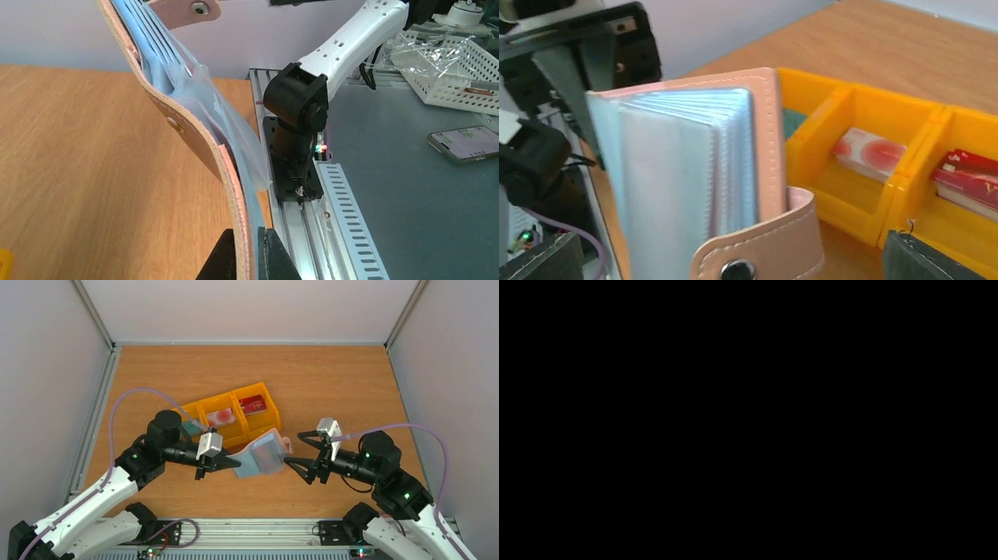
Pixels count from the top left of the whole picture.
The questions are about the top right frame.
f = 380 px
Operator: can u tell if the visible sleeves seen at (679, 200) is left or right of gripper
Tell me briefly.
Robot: Going by the photo, left.
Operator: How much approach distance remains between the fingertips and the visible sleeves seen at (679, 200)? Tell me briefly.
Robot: Approx. 3.8 cm.
